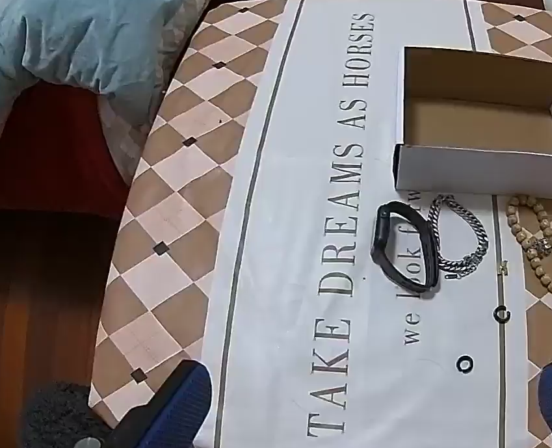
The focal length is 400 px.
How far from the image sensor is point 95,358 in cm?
34.6

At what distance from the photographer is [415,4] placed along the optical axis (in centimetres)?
46.0

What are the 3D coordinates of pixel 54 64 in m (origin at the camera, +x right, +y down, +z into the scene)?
(-0.298, -0.202, 0.430)

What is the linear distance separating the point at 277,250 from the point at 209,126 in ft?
0.56

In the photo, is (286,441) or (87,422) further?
(87,422)

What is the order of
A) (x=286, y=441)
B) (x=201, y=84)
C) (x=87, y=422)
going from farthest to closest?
(x=201, y=84) → (x=87, y=422) → (x=286, y=441)

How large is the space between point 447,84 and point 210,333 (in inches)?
12.93

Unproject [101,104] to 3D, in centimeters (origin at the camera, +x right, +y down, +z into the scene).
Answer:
(-25.4, -16.6, 51.1)

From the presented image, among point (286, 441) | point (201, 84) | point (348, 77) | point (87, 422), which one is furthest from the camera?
point (201, 84)

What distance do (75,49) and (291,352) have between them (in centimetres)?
43.7

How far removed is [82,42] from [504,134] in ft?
1.65

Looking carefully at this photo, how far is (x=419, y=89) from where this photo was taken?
1.232 ft

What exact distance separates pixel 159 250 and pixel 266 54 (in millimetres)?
263

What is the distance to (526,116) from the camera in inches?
13.71

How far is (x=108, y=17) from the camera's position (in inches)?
16.70

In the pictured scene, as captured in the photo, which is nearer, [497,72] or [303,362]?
[303,362]

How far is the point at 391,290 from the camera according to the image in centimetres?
31.0

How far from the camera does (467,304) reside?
0.29 m

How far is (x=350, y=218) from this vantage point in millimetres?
345

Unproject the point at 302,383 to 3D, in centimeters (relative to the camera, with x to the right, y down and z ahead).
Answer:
(1.7, 12.4, 29.6)

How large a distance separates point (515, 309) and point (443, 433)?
11.8 centimetres

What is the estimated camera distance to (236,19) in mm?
513

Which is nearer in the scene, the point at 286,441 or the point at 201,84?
the point at 286,441
